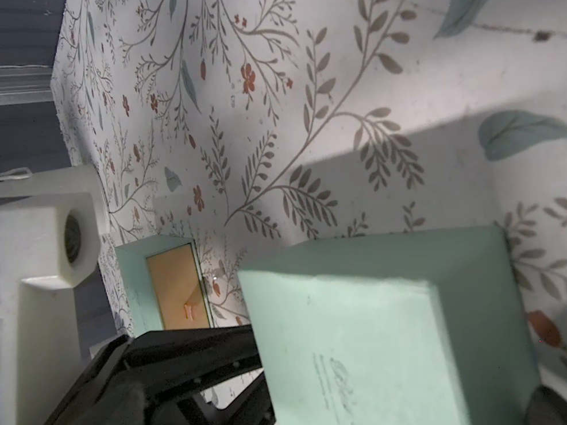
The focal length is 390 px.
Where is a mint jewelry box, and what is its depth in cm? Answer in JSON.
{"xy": [390, 323], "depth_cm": 8.9}
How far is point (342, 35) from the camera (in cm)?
13.3
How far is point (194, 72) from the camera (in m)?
0.224
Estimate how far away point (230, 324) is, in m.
0.267
